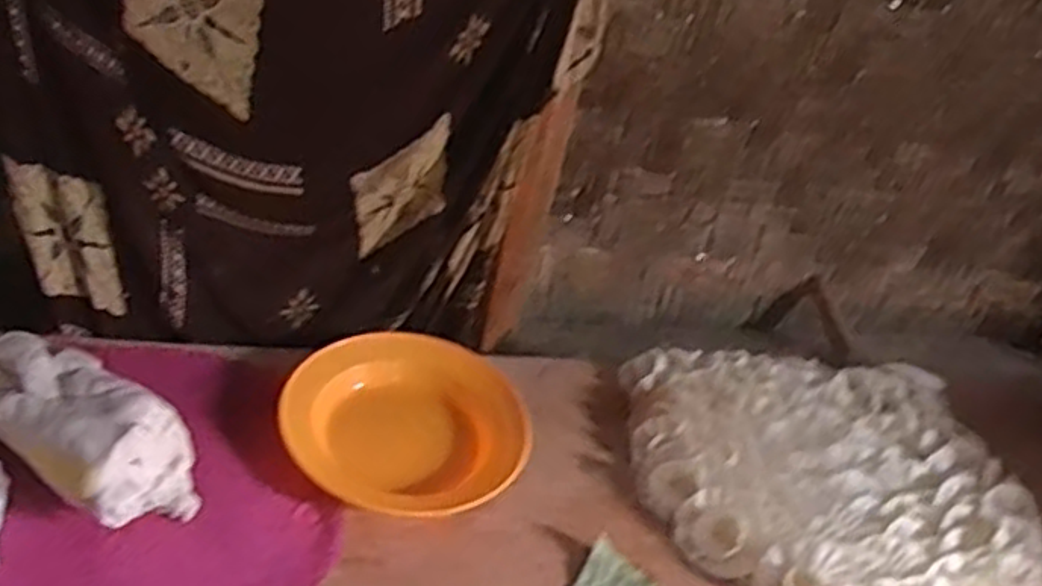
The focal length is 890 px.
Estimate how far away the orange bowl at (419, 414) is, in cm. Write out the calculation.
Opposite edges: (277, 427), (532, 427)
Physical span ≈ 24.0 cm
Apparent span = 532 - 277 = 255 px
Distance = focal length × physical span / apparent span = 890 × 24.0 / 255 = 83.8 cm
